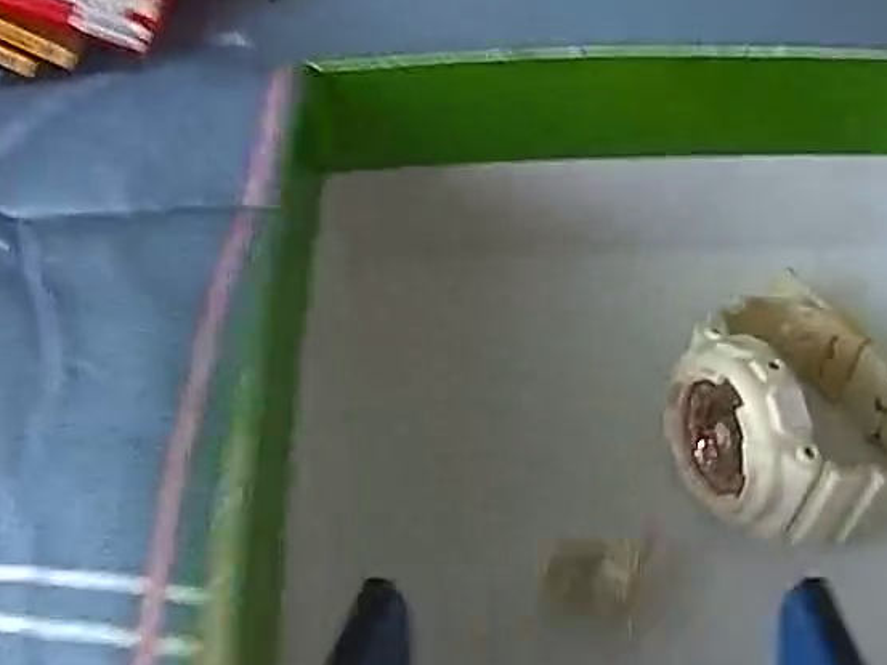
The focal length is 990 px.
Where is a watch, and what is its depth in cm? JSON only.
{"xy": [745, 428], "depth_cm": 20.6}
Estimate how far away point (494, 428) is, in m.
0.245
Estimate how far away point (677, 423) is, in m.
0.232
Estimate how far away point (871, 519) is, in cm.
22.2
